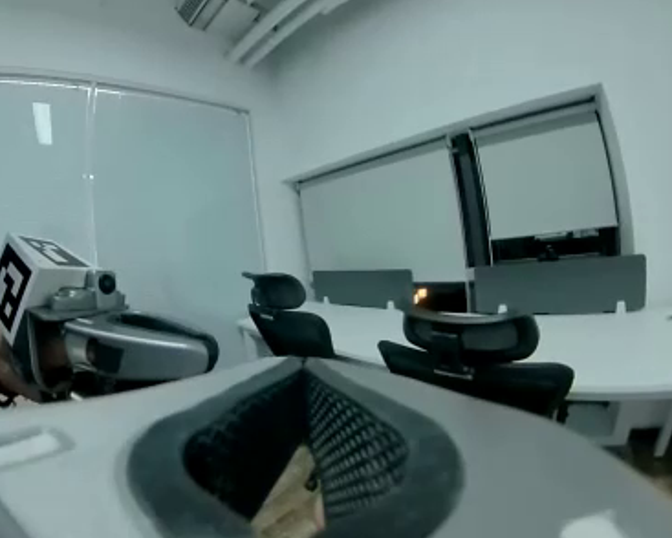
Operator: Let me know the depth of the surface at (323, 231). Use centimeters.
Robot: 220.1
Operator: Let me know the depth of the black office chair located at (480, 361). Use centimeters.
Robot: 61.5
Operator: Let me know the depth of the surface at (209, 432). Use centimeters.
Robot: 6.9
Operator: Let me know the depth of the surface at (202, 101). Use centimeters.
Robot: 158.0
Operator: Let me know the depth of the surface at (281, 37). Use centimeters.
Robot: 157.3
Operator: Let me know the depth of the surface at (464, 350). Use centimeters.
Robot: 60.3
